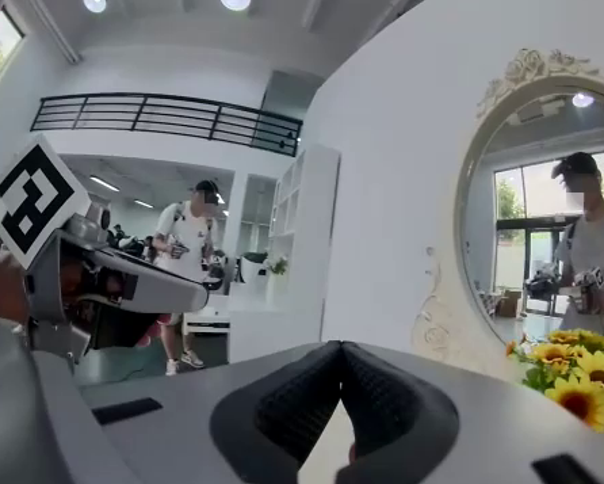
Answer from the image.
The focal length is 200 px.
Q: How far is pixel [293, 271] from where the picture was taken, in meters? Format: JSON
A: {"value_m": 1.284}
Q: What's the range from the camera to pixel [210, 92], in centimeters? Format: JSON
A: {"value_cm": 320.7}
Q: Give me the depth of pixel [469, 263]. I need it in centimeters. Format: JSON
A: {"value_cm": 36.9}
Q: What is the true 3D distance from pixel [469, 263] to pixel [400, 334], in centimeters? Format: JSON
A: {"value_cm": 36.3}
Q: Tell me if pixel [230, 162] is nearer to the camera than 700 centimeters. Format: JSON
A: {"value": true}
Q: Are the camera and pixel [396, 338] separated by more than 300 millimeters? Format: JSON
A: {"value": true}
